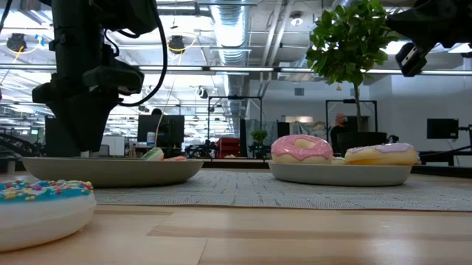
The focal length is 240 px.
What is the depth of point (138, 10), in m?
0.28
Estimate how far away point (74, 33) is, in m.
0.30
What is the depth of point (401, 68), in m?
0.43
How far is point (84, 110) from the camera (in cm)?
29.5
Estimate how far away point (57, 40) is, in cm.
30.0
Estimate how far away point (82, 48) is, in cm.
30.2
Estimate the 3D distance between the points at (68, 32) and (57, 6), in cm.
3.6
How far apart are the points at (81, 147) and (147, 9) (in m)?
0.21
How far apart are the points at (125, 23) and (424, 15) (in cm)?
41.0
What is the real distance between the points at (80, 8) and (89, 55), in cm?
5.8
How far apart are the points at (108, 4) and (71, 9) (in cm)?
5.6
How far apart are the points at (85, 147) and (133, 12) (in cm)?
19.5
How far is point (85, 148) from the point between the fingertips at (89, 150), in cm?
1.4
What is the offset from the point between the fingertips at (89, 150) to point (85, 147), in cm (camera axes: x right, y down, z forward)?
-1.1, -0.4, 0.9
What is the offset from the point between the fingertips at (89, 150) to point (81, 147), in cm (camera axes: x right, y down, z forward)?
-1.4, -0.4, 0.4
